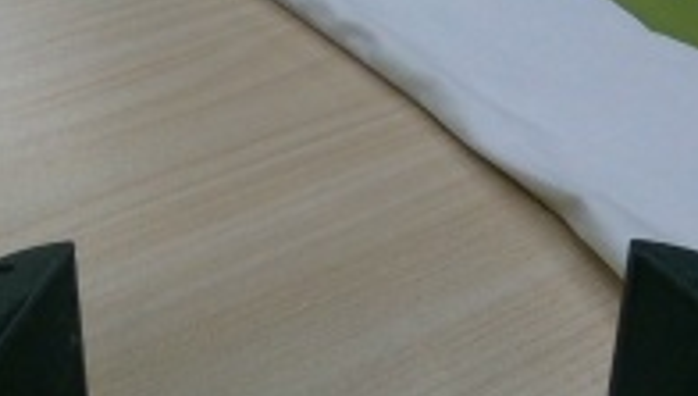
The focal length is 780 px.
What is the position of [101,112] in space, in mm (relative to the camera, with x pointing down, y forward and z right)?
(-22, 193, -63)

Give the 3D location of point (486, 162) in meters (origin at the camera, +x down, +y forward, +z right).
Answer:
(-0.008, 0.186, 0.032)

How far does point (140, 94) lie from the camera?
0.653 feet

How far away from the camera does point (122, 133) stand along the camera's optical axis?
18.8 centimetres

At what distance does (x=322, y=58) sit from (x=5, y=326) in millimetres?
151

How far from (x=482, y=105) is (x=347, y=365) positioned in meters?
0.082

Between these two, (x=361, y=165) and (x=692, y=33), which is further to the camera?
(x=692, y=33)

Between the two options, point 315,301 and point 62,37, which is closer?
point 315,301

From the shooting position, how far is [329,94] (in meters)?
0.202

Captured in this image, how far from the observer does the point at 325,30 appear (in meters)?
0.222

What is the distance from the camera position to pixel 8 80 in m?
0.201

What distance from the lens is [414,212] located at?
17.3 centimetres

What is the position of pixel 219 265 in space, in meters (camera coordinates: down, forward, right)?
(0.014, 0.159, -0.027)

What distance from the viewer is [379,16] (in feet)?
0.734

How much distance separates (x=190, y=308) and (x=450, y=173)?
0.069 m

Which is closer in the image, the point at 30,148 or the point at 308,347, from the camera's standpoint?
the point at 308,347

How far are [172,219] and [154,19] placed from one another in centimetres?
8.3

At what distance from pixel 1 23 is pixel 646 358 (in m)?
0.199

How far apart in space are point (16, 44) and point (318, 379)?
0.453ft

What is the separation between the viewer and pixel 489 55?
213 mm

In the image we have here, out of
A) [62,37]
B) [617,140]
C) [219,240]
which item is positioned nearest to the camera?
[219,240]

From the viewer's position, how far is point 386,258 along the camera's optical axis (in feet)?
0.534

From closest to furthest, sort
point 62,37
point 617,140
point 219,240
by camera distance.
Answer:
point 219,240, point 617,140, point 62,37
